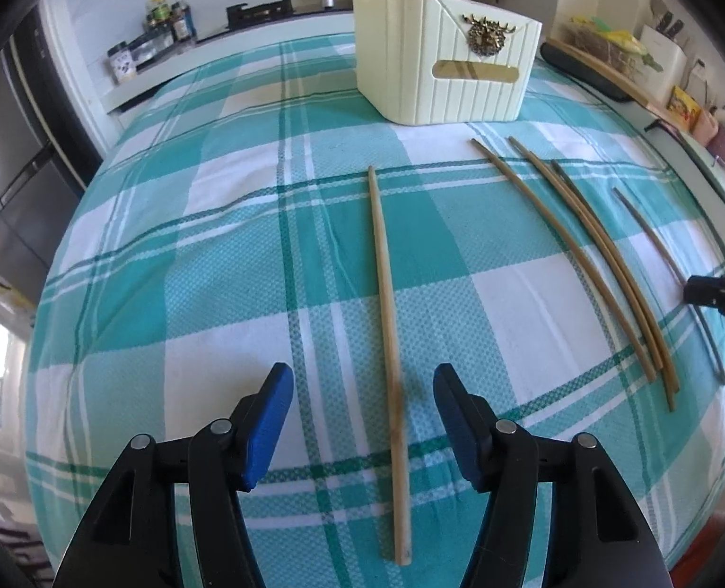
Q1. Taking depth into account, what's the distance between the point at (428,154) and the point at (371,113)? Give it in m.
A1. About 0.084 m, straight-line.

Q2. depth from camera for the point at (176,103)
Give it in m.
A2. The camera is 0.319 m from the point at (176,103).

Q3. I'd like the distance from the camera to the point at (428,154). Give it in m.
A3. It's roughly 0.205 m from the lens.

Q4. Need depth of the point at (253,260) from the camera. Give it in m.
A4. Roughly 0.161 m from the viewpoint.

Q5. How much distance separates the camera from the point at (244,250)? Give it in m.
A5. 0.163 m or so.

